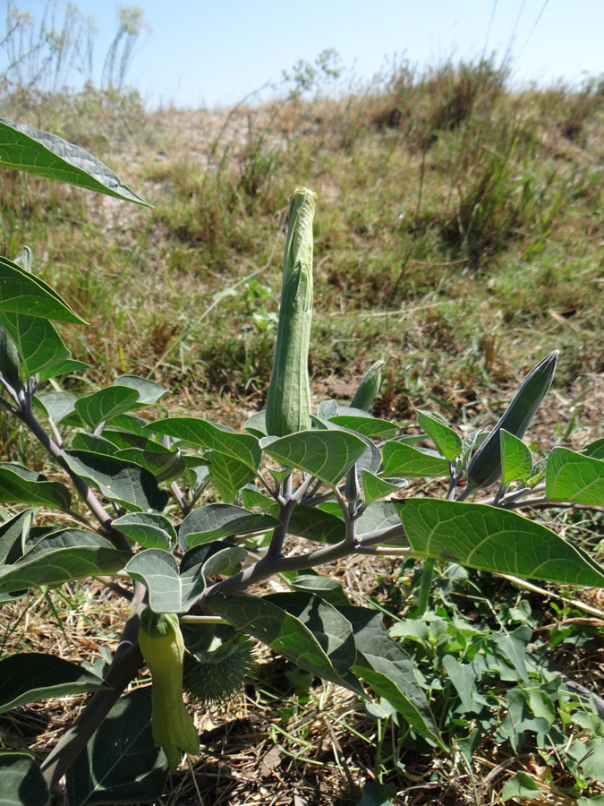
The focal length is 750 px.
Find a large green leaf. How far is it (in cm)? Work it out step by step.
Pixel: (285, 633)
Edge pixels: (214, 594), (357, 683)
Span in pixels = sqrt((357 - 214)**2 + (683 - 594)**2) = 168 px
Real span ~ 7.5 cm
Depth = focal length * real span / span in pixels = 750 * 7.5 / 168 = 33.5 cm
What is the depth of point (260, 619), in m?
0.337
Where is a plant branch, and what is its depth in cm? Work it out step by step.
Pixel: (100, 698)
Edge pixels: (50, 790), (145, 589)
Span in pixels = sqrt((145 - 50)**2 + (790 - 589)**2) = 222 px
Real span ~ 10.6 cm
Depth = focal length * real span / span in pixels = 750 * 10.6 / 222 = 35.8 cm
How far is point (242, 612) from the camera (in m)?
0.343
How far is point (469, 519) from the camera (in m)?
0.301
